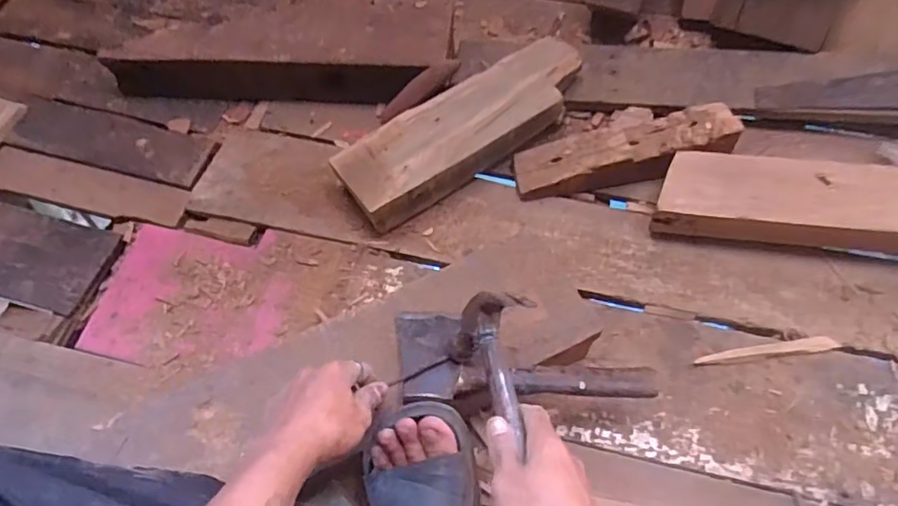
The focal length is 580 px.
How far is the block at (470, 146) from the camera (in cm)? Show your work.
Edge pixels: (354, 198), (580, 55)
Real size: about 36.6 cm
Size in pixels = sqrt((580 - 354)^2 + (198 - 55)^2) = 267 px
Distance = focal length * real size / size in pixels = 580 * 36.6 / 267 = 79.5 cm
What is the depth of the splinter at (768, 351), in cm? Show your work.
Edge pixels: (694, 360), (841, 344)
Real size: about 17.4 cm
Size in pixels = sqrt((841 - 694)^2 + (360 - 344)^2) = 148 px
Distance = focal length * real size / size in pixels = 580 * 17.4 / 148 = 68.2 cm
